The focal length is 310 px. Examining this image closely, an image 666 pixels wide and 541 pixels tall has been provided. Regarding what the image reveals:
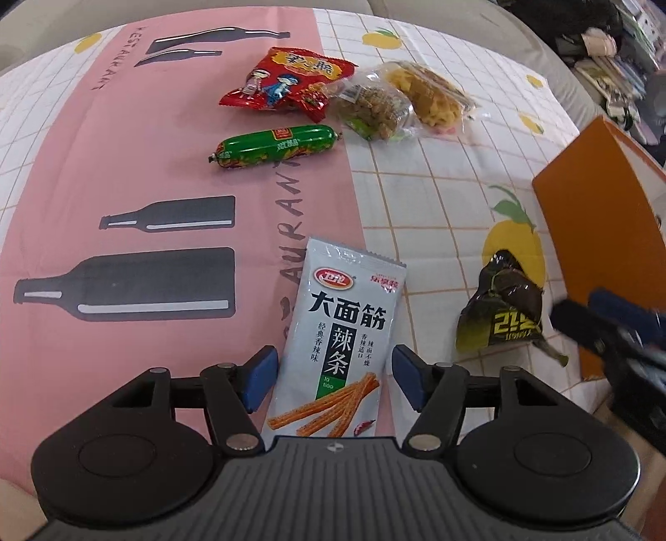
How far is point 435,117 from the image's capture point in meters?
0.238

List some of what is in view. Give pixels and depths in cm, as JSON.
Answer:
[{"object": "green sausage", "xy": [274, 147], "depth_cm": 19.0}, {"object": "red packet", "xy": [287, 81], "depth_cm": 20.9}, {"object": "grey-white spicy-strip packet", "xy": [337, 345], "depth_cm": 16.0}]

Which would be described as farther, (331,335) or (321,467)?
(331,335)

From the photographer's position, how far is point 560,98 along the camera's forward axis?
1.721 ft

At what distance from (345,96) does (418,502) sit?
236 millimetres

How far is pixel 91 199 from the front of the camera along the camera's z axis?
0.169 metres

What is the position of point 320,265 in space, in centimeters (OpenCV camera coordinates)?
(-0.8, -0.7, 17.6)

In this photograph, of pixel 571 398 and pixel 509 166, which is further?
pixel 509 166

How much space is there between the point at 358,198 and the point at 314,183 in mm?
33

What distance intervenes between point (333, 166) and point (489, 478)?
0.211m

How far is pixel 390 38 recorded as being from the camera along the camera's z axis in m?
0.325

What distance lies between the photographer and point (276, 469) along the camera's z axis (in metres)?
0.052

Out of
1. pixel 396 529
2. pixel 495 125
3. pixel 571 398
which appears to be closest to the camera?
pixel 396 529

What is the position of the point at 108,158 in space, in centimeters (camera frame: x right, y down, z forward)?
(-17.7, -9.4, 18.2)

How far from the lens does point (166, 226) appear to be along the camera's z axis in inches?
6.89

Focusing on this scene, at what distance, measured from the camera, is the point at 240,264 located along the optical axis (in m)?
0.177

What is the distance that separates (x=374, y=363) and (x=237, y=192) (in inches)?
5.40

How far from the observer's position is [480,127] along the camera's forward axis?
0.916ft
